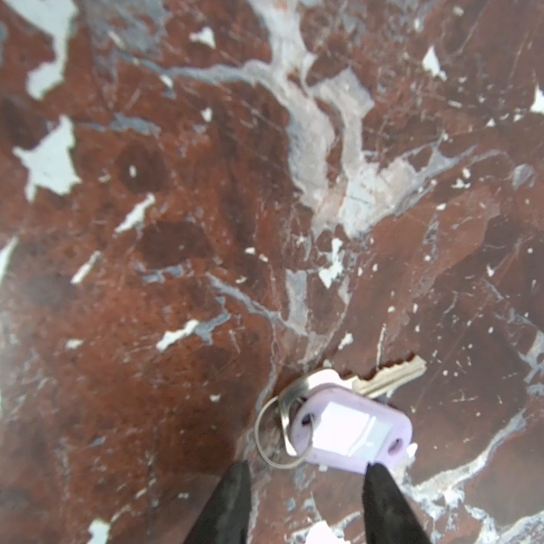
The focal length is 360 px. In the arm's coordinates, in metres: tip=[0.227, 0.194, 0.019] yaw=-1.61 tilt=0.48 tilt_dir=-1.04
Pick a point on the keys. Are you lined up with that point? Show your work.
Keys: at (350, 427)
Going straight down, the gripper lands at: (280, 448)
Error right in the picture ≈ 0.020 m
Error up in the picture ≈ 0.004 m
Picture right, in the arm's axes = (cos(yaw), sin(yaw)) = (cos(-1.61), sin(-1.61)) = (-0.039, -0.999)
Picture up, in the arm's axes = (-sin(yaw), cos(yaw)) = (0.999, -0.039)
Move = error right · picture right + error up · picture up = 0.020 · (-0.039, -0.999) + 0.004 · (0.999, -0.039) = (0.003, -0.020) m
Goal = tip + move = (0.227, 0.194) + (0.003, -0.020) = (0.230, 0.174) m
Distance to move = √(0.003² + (-0.020)²) = 0.02022 m
Lined up (within 0.02 m)? 0.02022 ≥ 0.02, so no
